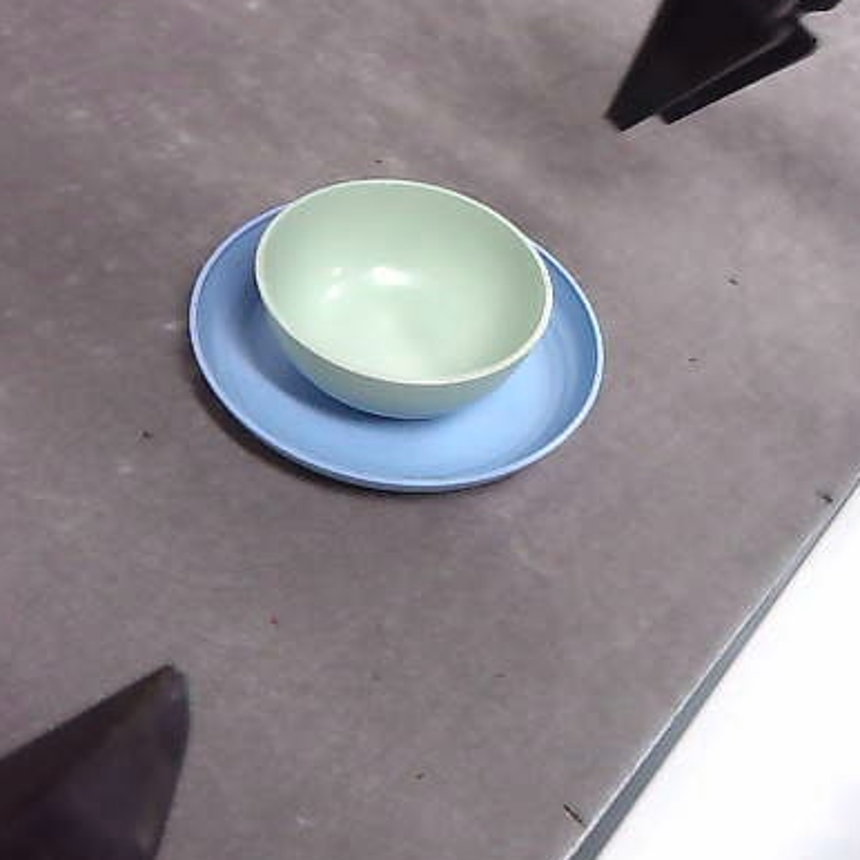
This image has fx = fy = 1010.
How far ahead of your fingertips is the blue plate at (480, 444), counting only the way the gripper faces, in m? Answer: 0.345
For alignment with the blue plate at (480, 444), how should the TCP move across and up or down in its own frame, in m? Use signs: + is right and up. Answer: (-0.032, -0.096)
